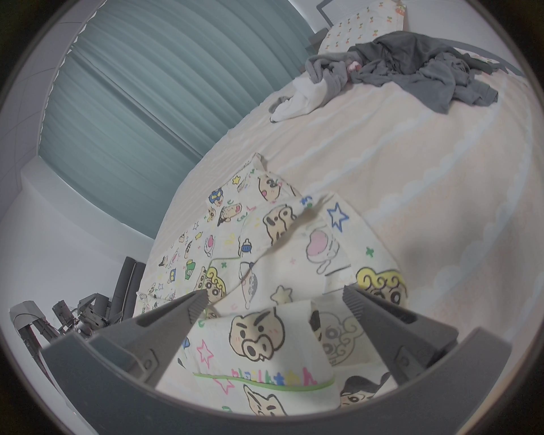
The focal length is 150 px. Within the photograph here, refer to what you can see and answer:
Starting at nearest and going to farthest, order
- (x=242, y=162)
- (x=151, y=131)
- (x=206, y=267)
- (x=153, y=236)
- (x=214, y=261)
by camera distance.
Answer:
(x=214, y=261) → (x=206, y=267) → (x=242, y=162) → (x=151, y=131) → (x=153, y=236)

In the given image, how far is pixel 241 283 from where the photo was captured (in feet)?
0.540

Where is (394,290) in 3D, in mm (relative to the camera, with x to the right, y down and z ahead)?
(79, 46, 71)

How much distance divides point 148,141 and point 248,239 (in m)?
1.751

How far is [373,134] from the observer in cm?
15.6

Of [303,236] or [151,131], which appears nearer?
[303,236]

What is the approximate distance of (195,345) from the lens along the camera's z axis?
112 millimetres

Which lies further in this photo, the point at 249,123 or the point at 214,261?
the point at 249,123

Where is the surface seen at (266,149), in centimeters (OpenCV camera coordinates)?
(-1.2, -16.2, 32.8)

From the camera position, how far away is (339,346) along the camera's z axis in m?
0.072

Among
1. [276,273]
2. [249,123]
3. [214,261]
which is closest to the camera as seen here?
[276,273]

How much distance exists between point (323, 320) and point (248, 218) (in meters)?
0.145

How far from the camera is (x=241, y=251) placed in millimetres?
186

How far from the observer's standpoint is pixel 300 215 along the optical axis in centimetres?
14.0

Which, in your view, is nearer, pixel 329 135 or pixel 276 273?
pixel 276 273

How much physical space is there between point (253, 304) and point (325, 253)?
0.089 meters

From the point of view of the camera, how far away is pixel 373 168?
0.446 feet

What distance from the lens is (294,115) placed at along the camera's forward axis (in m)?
0.331

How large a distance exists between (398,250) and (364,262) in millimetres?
30

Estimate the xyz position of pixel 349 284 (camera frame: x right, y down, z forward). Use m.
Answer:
(0.058, 0.049, 0.095)

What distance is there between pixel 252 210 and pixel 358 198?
13.5 centimetres

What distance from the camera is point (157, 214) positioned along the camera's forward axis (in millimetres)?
1750

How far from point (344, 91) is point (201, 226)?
19.23 inches
